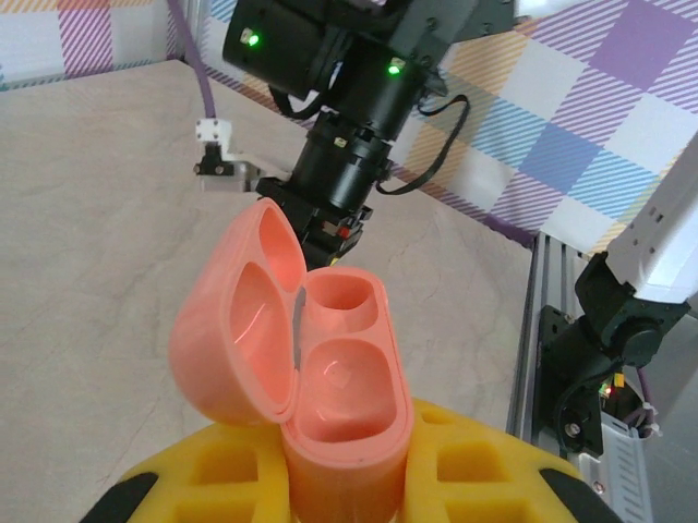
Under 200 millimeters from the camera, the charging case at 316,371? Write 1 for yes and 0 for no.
1
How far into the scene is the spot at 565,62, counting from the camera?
~607 millimeters
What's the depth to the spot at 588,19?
~574 millimeters
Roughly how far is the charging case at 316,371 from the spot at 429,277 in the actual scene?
~477 millimeters
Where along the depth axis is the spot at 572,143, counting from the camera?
~654 millimeters
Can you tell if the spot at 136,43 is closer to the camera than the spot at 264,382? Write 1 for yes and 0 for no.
0
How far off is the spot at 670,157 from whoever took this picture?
~616 millimeters
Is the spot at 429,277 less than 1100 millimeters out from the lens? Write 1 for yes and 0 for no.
1
